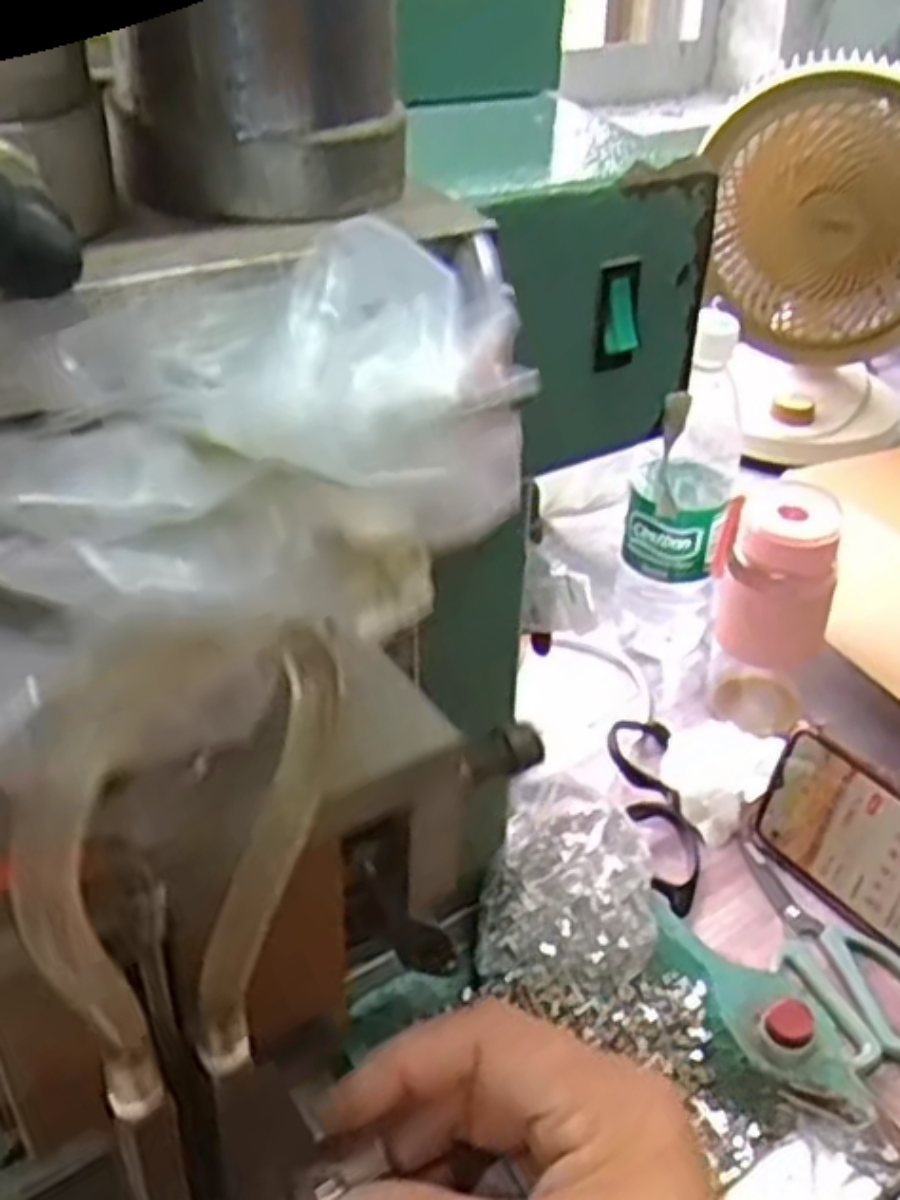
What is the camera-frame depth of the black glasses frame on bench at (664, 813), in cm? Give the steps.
Edges: (627, 719), (687, 917)
Physical size parallel to the image plane ≈ 11.7 cm
Size in pixels = √((687 - 627)² + (917 - 719)²) = 207 px
Focal length ≈ 1170 px
Distance = focal length · physical size / size in pixels = 1170 · 11.7 / 207 = 66.1 cm
